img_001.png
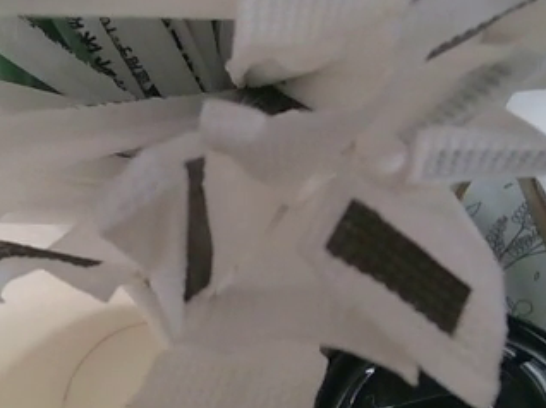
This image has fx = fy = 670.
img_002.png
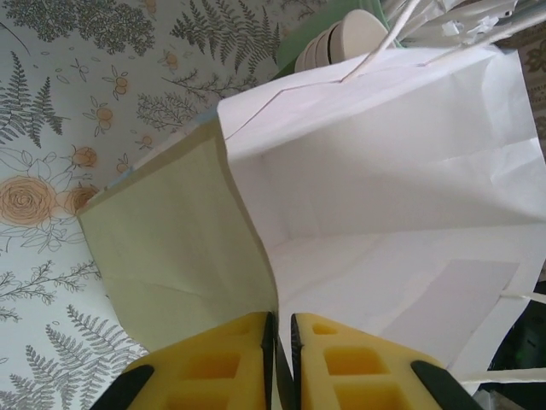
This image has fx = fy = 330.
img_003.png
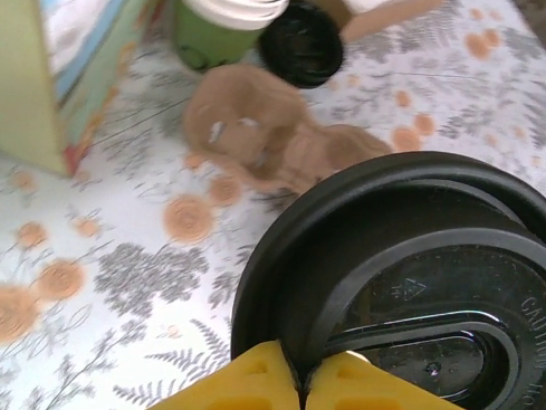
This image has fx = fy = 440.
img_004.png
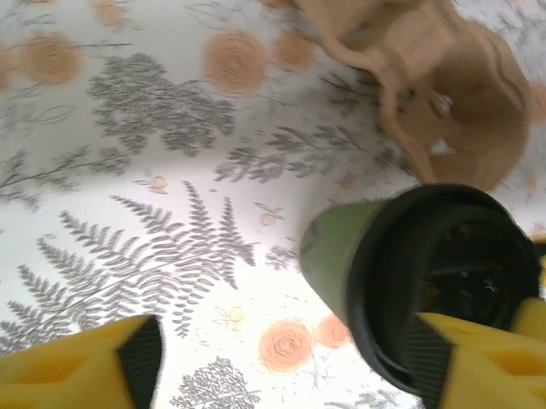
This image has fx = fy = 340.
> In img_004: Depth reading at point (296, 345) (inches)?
9.5 inches
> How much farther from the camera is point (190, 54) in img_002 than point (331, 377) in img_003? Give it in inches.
11.3 inches
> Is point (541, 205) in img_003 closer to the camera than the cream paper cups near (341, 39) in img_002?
yes
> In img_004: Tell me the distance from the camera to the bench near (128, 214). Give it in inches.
8.2 inches
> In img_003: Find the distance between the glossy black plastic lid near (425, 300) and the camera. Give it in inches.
3.5 inches
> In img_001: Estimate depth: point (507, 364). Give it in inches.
8.6 inches
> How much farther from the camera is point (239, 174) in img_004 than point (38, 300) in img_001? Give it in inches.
3.1 inches
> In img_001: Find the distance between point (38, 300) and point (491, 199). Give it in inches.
7.1 inches
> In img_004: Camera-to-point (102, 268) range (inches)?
8.1 inches
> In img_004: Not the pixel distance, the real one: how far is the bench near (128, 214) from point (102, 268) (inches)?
1.4 inches
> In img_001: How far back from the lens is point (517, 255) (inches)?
10.2 inches
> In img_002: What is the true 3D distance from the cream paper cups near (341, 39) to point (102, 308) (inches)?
12.1 inches
